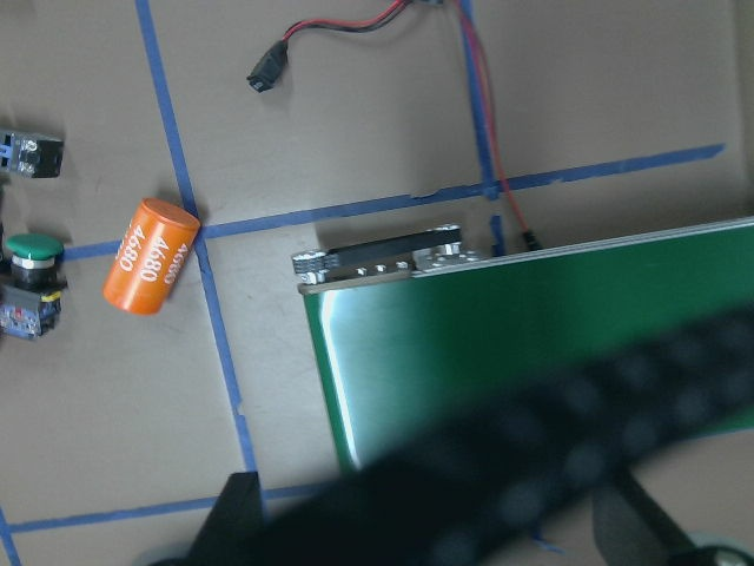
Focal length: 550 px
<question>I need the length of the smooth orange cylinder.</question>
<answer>Probably 8.9 cm.</answer>
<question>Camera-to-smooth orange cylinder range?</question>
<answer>It's roughly 40.8 cm from the lens.</answer>
